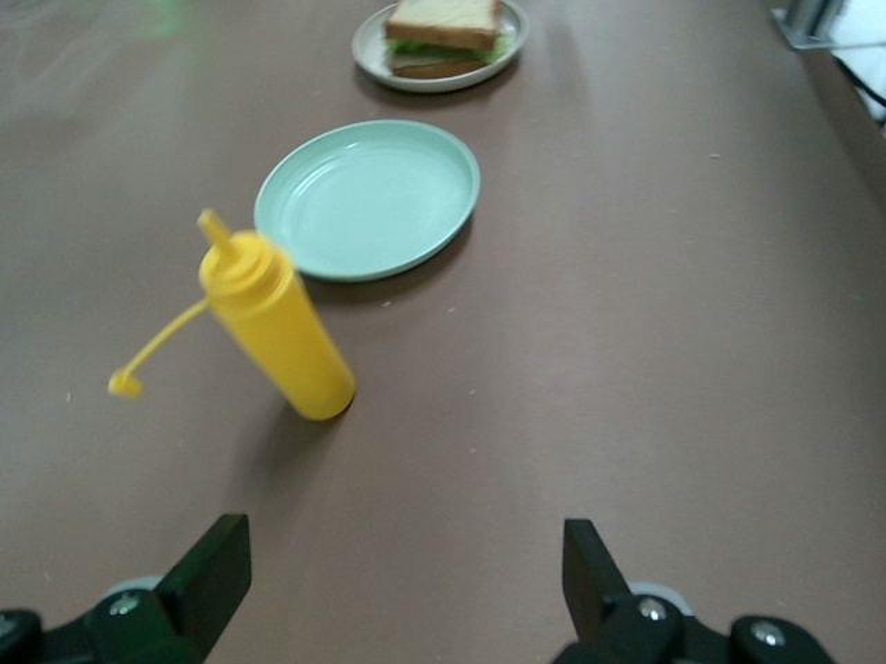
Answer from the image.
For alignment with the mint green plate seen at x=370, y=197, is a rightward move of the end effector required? No.
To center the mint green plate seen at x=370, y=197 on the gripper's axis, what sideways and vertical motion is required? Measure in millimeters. In the gripper's frame, pointing the fingers straight at the mint green plate seen at x=370, y=197 calls for a shift of 56 millimeters left and 147 millimeters up.
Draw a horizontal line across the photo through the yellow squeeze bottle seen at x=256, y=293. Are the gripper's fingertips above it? No.
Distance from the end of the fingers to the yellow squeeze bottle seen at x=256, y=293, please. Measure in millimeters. Roughly 149 millimeters.
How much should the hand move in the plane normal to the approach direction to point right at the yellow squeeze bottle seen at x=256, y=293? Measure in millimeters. It's 81 millimeters left and 68 millimeters up in the gripper's frame.
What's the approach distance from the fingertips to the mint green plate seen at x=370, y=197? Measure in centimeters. It's 34.8 centimeters.
